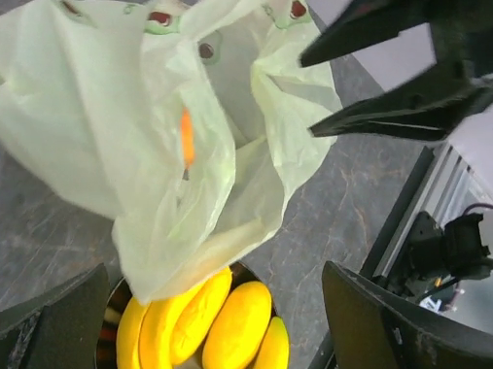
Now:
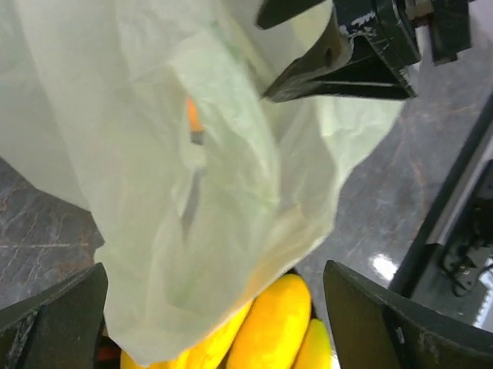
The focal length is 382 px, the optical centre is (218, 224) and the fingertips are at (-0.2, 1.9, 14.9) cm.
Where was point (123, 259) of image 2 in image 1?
[134, 223]
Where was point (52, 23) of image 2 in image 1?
[97, 80]
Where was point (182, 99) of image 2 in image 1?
[180, 118]
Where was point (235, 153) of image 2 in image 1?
[211, 144]
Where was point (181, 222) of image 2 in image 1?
[176, 196]
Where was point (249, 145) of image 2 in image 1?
[219, 136]
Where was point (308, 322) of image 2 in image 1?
[270, 318]
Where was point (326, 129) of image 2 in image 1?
[277, 161]
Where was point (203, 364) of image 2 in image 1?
[183, 344]
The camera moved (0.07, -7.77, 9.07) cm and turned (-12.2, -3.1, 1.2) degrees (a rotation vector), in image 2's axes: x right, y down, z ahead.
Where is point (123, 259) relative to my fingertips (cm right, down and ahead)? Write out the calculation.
In image 1: (134, 223)
Lens distortion: small
Without the rotation = (134, 223) rotated by (12.2, 3.1, -1.2) degrees = (153, 142)
Shift in y = 142 − 259 = -117 px
Pixels from centre = 142 − 224 = -82 px
Depth = (focal length × move down − pixels from centre × move ahead) ÷ shift = (382 × (-7.77) − (-82) × 9.07) ÷ (-117) = (-2968.14 − (-743.74)) ÷ (-117) = -2224.4 ÷ (-117) = 19.0 cm
Right of the camera = (x − centre x) × depth ÷ focal length = (123 − 218) × 19.0 ÷ 382 = -4.7 cm
Down from the camera = (y − centre y) × depth ÷ focal length = (259 − 224) × 19.0 ÷ 382 = 1.7 cm
Offset = (right, down, depth) − fingertips = (-4.7, 1.7, 19.0) − (-0.2, 1.9, 14.9) = (-4.5, -0.2, 4.1) cm
Would closing now pinch that exact spot? no
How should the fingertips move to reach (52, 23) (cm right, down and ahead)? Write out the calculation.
In image 1: (97, 80)
Lens distortion: small
Without the rotation = (97, 80) rotated by (12.2, 3.1, -1.2) degrees = (103, -16)
Shift in x = 103 − 52 = 51 px
Pixels from centre = 103 − 218 = -115 px
Depth = (focal length × move right − pixels from centre × move ahead) ÷ shift = (382 × 0.07 − (-115) × 9.07) ÷ 51 = (26.74 − (-1043.05)) ÷ 51 = 1069.79 ÷ 51 = 21.0 cm
Right of the camera ≈ -9.3 cm
Down from the camera ≈ -11.2 cm
Offset = (right, down, depth) − fingertips = (-9.3, -11.2, 21.0) − (-0.2, 1.9, 14.9) = (-9.1, -13.1, 6.1) cm
Would closing now pinch that exact spot? no
